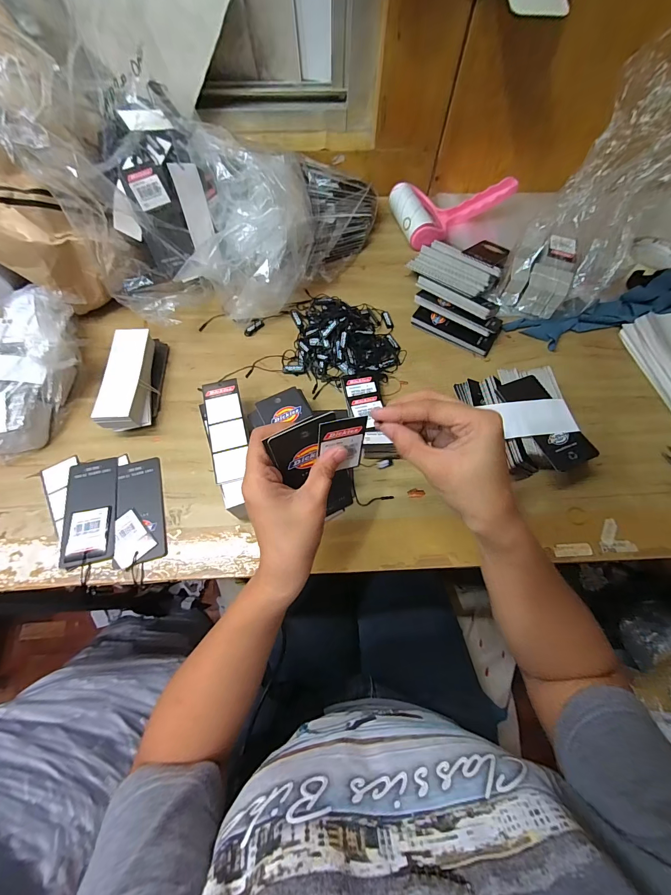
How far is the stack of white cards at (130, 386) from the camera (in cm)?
39.9
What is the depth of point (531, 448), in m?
0.357
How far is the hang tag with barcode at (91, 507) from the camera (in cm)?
34.9
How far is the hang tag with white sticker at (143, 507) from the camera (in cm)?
35.2
